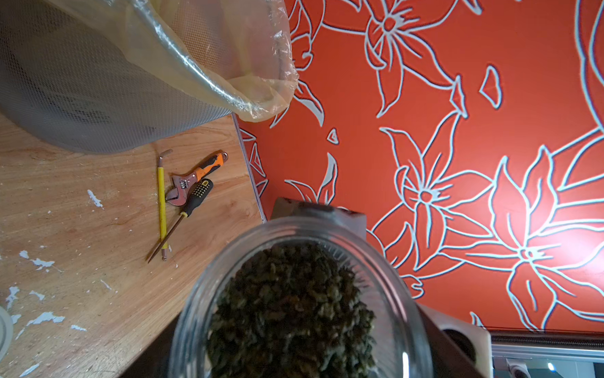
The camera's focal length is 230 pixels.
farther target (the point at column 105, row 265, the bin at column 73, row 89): The point at column 105, row 265.
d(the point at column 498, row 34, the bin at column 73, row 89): 0.74 meters.
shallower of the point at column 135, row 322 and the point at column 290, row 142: The point at column 135, row 322.
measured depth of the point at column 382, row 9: 0.55 meters.
